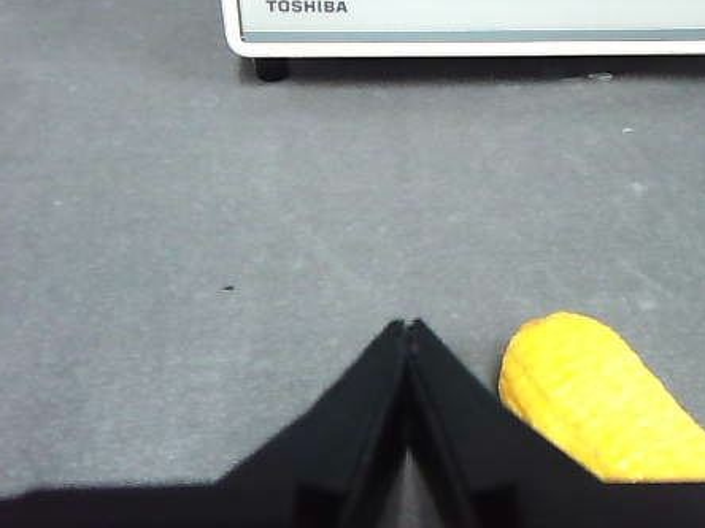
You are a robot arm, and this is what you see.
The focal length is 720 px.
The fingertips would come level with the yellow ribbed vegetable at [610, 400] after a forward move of 61mm.
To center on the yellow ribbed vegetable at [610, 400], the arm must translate right.
